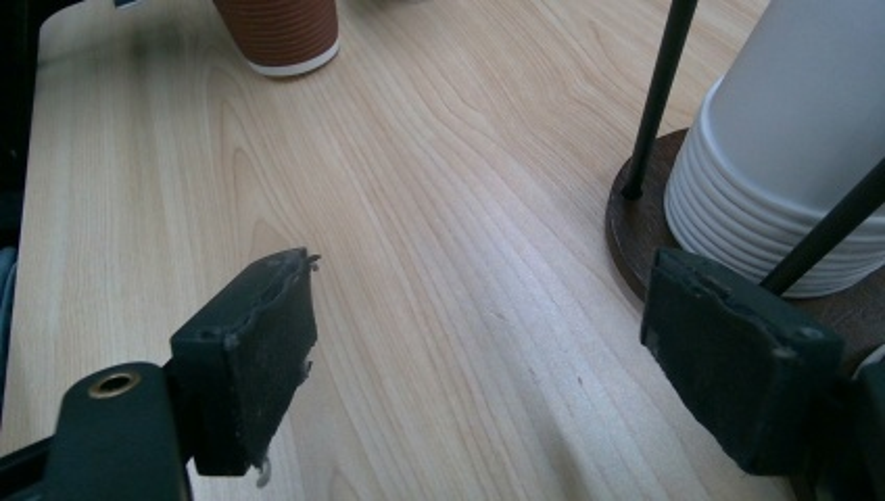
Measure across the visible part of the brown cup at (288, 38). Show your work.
Real size: about 6.1 cm
Edge pixels: (234, 38), (337, 38)
Apparent size = 337 - 234 = 103 px
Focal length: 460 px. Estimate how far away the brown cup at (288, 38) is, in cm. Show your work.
Distance from the camera = focal length * real size / apparent size = 460 * 6.1 / 103 = 27.2 cm
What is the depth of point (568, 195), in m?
0.21
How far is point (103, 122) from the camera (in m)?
0.29
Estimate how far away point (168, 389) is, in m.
0.06
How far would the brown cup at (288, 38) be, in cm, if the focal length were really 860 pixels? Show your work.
Distance from the camera = focal length * real size / apparent size = 860 * 6.1 / 103 = 50.9 cm
